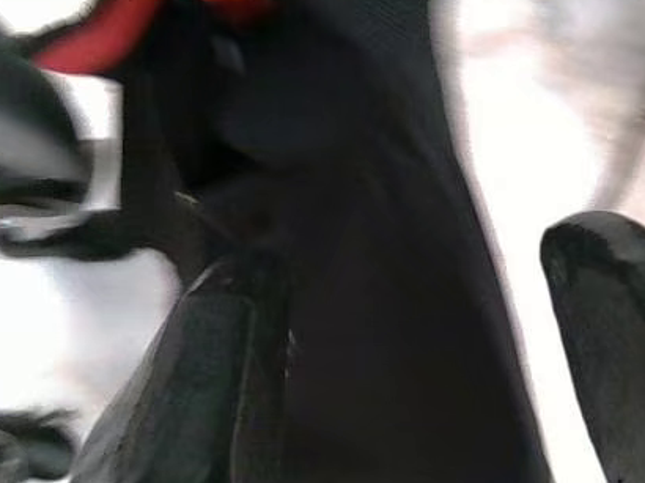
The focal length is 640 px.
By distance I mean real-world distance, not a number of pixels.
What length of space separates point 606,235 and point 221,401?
5.6 cm

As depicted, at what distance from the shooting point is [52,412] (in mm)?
799

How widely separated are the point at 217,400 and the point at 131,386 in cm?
1.0

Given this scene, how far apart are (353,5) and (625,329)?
66 millimetres

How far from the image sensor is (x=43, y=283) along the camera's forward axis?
839 mm

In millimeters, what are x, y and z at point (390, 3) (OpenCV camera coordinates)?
(11, -38, 103)

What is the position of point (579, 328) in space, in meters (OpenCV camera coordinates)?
(0.034, 0.012, 0.083)

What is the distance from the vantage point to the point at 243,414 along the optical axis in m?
0.060

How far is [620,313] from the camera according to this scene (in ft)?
0.237

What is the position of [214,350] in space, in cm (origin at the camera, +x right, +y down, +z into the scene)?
(-1.1, 1.1, 6.4)

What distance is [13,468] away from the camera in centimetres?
51.7

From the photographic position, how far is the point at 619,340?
0.072 meters

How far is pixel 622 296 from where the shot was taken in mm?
73

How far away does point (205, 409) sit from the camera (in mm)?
58

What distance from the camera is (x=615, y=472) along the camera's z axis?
75 mm
